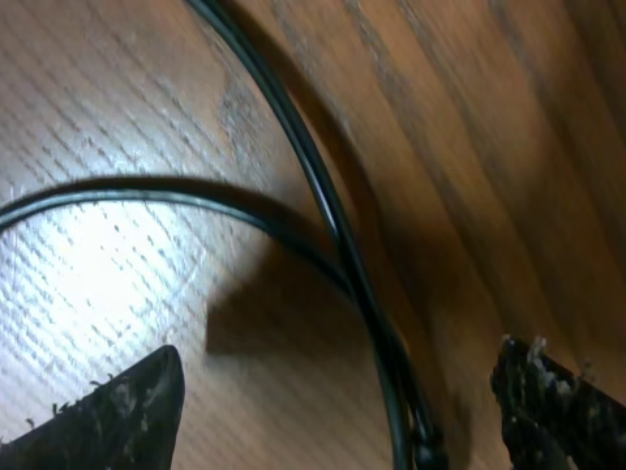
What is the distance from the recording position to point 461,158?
96 mm

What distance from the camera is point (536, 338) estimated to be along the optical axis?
108 mm

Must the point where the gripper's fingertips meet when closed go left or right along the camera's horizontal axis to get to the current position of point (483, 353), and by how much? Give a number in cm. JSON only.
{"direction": "right", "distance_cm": 4.1}

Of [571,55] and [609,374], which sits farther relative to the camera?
[609,374]

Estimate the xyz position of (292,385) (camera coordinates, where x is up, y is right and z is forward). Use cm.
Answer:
(-4.0, -0.5, 11.4)

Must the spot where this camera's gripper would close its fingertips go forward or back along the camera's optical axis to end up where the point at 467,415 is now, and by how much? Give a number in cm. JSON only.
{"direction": "forward", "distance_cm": 2.0}

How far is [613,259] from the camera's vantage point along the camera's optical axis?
101 mm

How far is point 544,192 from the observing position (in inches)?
3.84

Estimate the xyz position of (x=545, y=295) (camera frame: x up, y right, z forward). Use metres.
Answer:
(-0.015, 0.059, 0.105)

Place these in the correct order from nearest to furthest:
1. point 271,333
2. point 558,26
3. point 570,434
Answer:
point 570,434 → point 558,26 → point 271,333

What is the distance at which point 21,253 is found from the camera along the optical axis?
0.345 ft

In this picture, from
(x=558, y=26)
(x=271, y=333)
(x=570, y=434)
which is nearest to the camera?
(x=570, y=434)

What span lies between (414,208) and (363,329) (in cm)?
3.4

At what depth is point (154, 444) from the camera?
0.275 feet

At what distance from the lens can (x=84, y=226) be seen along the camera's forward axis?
0.337 ft

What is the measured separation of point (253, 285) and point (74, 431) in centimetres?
5.0

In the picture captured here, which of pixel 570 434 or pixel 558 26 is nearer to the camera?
pixel 570 434

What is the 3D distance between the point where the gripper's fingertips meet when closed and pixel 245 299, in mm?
30

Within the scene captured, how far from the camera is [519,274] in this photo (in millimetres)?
103

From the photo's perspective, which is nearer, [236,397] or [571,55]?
[571,55]

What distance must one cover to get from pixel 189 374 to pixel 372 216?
6.4 cm

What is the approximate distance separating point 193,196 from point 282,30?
4.1cm

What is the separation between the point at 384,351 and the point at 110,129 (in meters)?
0.082

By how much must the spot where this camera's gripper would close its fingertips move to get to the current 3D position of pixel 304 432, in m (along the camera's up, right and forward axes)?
(-0.021, -0.006, 0.023)

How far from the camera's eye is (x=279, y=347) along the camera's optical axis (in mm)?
111

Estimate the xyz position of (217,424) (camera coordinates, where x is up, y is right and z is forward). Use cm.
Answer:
(-5.3, -2.6, 11.8)
